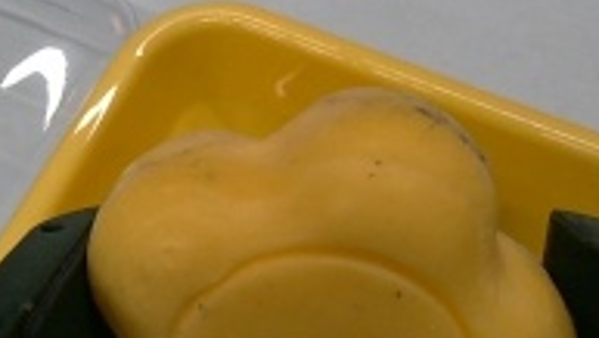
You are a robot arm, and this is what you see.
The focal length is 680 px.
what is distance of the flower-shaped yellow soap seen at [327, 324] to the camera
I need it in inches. ~2.8 inches.
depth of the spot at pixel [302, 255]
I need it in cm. ~6.9 centimetres.
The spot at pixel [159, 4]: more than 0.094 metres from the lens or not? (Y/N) Y.
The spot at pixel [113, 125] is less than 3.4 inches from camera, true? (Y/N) N.
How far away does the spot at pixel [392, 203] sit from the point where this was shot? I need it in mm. ~67 millimetres.
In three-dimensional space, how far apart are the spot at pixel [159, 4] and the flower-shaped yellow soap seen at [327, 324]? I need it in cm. ~12.8 centimetres.
